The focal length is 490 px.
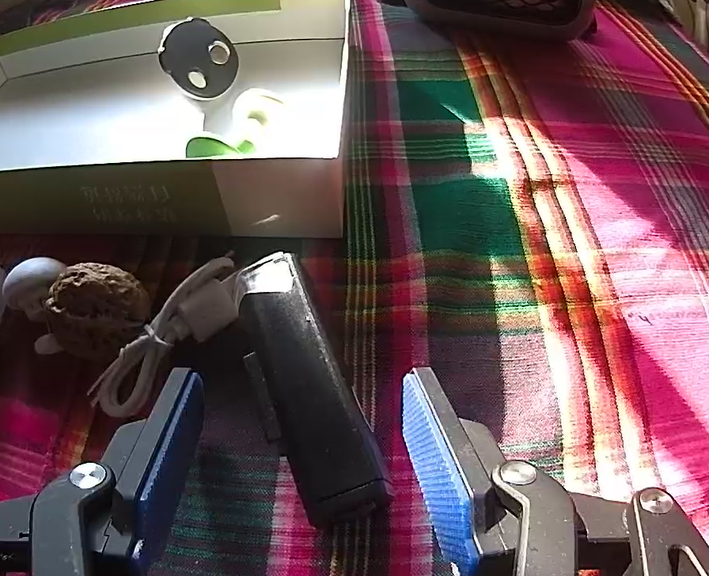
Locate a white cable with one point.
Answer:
[174,327]

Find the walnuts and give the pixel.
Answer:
[99, 304]

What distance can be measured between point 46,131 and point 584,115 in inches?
10.75

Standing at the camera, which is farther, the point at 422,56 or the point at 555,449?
the point at 422,56

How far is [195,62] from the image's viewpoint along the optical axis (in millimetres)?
200

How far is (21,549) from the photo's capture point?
5.8 centimetres

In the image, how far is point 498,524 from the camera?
73 millimetres

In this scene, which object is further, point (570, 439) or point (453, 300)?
point (453, 300)

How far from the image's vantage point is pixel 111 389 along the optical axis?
12.3cm

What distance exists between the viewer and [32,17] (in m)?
0.326

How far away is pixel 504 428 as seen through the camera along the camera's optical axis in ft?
0.407

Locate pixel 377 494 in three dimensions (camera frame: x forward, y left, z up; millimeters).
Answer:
(92, -5, -42)

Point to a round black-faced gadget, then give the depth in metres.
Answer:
(199, 55), 0.202 metres

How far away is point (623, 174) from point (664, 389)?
0.098m

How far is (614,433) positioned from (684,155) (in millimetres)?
152

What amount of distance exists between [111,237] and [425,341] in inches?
4.65

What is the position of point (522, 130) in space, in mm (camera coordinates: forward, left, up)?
(198, -75, 68)

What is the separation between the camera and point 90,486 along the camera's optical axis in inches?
2.72

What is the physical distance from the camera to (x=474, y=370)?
0.134 metres

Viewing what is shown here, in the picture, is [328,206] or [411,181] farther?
[411,181]
